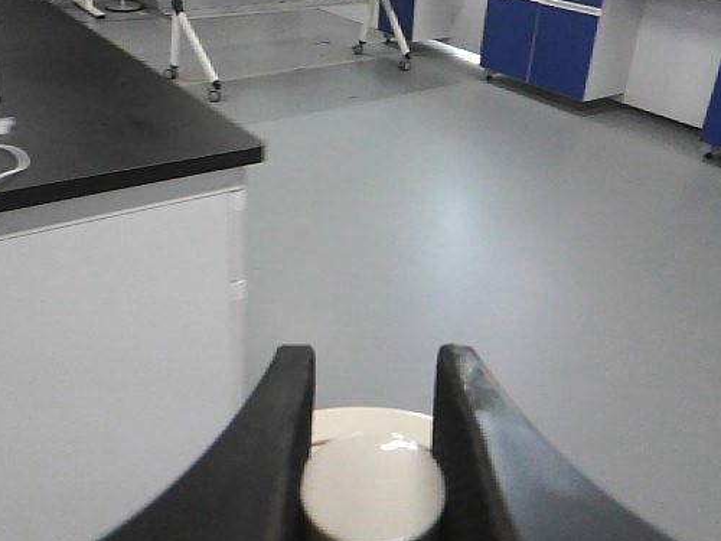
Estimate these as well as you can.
### From the camera, how far is the black-topped bench at pixel <74, 119>, in metres? Reply in plain English.
The camera's distance to the black-topped bench at pixel <74, 119> comes out to 0.892 m.

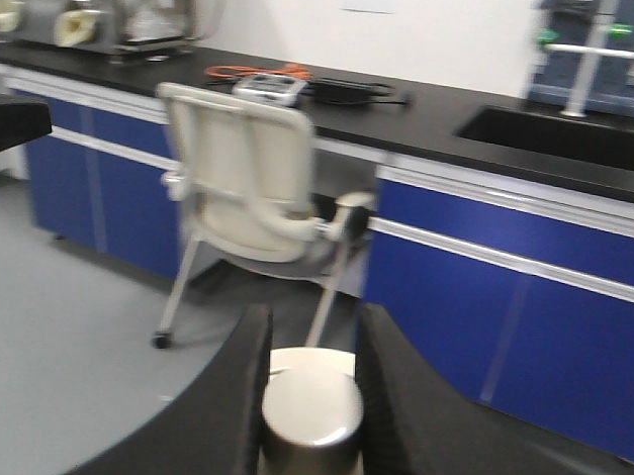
### From the camera, how far is the white chair at pixel <245, 186>, in metres? Reply in plain English.
The camera's distance to the white chair at pixel <245, 186> comes out to 1.186 m.

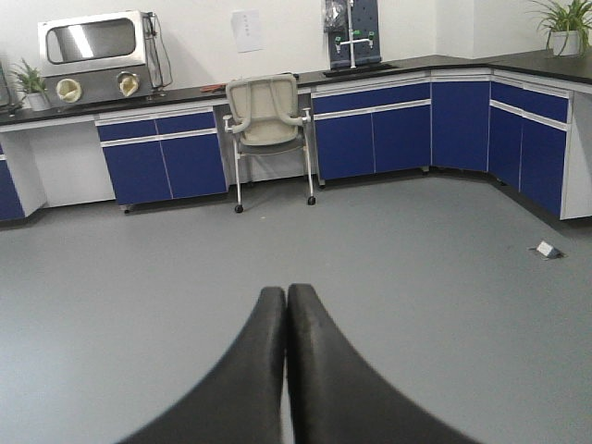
### From the camera, how far is the surface at <85, 26>, in metres? Reply in plain English.
The camera's distance to the surface at <85, 26> comes out to 3.108 m.

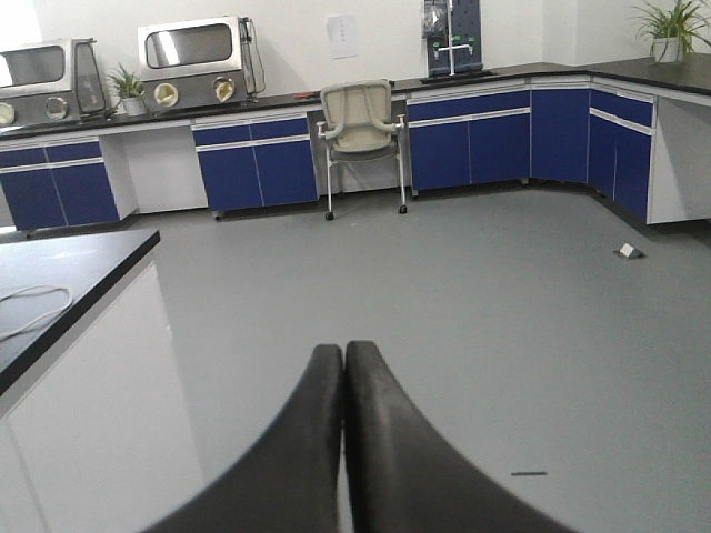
### From the camera, how far is the chair at pixel <361, 117>, in metres? Reply in plain English.
The camera's distance to the chair at pixel <361, 117> comes out to 3.461 m.

